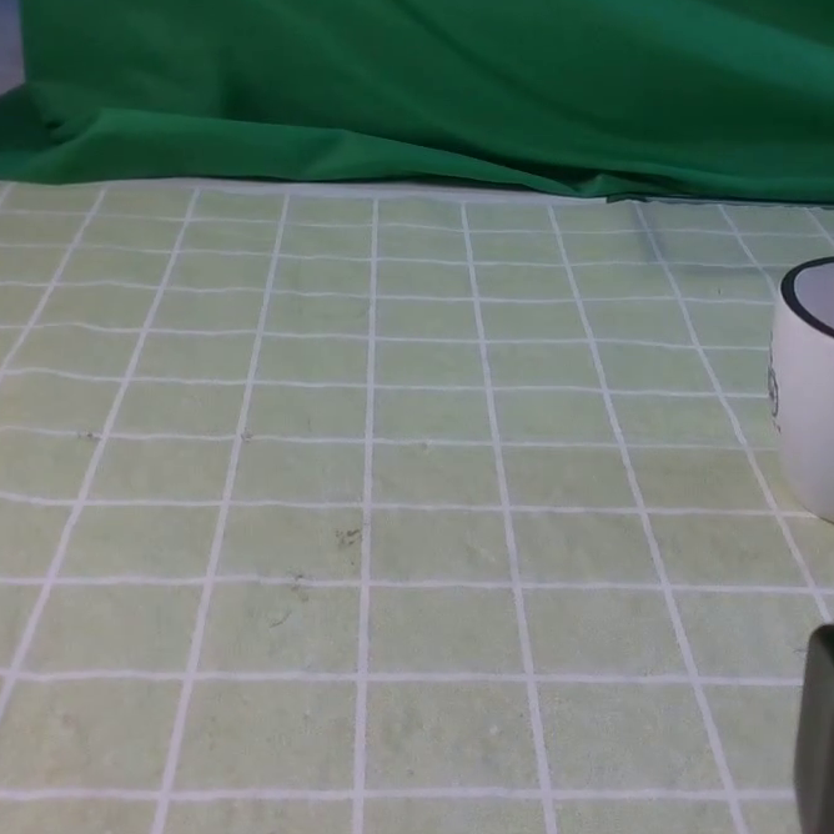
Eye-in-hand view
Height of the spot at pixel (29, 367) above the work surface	0 cm
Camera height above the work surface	23 cm
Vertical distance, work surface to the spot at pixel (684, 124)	4 cm
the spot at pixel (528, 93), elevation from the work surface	5 cm
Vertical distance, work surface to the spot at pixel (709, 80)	6 cm
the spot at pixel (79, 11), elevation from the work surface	8 cm
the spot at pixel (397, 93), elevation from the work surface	5 cm
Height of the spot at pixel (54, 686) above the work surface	0 cm
